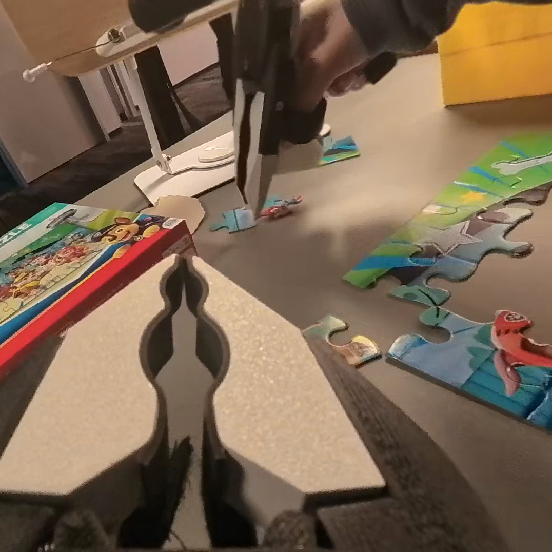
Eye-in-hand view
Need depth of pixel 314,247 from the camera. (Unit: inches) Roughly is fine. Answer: 13
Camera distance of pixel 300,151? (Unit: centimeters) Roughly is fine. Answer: 34
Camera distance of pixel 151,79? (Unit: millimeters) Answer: 2796
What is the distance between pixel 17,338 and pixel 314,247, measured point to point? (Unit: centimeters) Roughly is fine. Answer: 22
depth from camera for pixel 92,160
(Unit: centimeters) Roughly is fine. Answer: 352
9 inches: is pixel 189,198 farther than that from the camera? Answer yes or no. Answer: yes
